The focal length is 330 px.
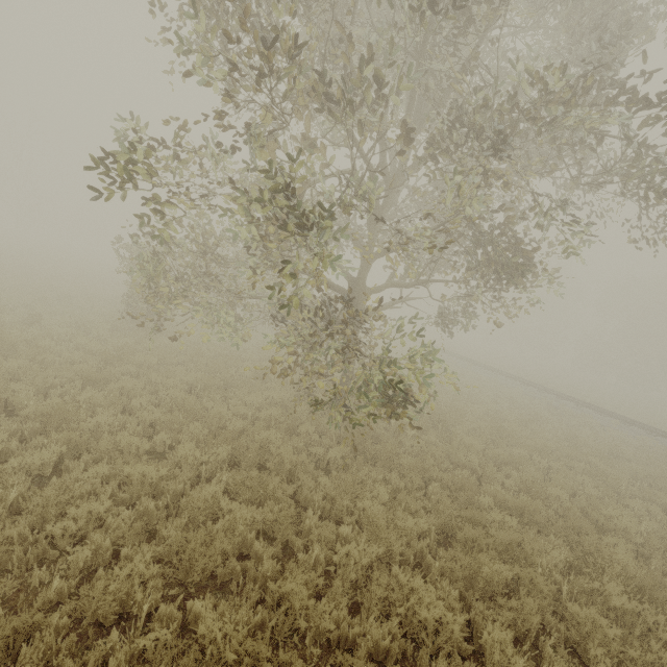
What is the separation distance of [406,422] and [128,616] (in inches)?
311

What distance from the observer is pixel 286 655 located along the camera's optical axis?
3.25 m

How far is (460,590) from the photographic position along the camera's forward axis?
4.94m

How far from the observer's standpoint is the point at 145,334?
45.1 ft

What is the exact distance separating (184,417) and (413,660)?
5969mm

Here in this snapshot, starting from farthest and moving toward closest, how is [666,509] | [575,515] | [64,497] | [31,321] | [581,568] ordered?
[31,321]
[666,509]
[575,515]
[581,568]
[64,497]

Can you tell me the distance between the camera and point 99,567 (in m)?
4.21

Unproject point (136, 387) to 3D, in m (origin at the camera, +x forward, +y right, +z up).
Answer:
(8.74, -5.18, -1.41)

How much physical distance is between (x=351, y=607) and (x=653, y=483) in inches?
509

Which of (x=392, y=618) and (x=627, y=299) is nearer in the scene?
(x=392, y=618)

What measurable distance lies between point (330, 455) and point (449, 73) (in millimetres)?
8656

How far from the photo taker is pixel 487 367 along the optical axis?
27766 mm

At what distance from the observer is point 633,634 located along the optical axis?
16.5ft

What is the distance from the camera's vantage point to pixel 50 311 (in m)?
13.4

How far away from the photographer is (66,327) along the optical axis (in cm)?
1136

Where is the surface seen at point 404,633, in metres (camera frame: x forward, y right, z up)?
(4.37, 0.94, -3.93)

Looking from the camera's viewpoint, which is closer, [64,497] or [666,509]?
[64,497]

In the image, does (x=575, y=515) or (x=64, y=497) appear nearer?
(x=64, y=497)

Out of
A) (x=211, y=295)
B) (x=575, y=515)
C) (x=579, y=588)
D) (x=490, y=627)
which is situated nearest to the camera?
(x=490, y=627)

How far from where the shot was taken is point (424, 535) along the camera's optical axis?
6.32 m

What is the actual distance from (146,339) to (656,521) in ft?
55.0

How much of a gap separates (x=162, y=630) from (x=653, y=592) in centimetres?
749

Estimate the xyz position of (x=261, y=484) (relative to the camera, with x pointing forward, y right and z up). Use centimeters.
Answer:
(593, -129, -268)
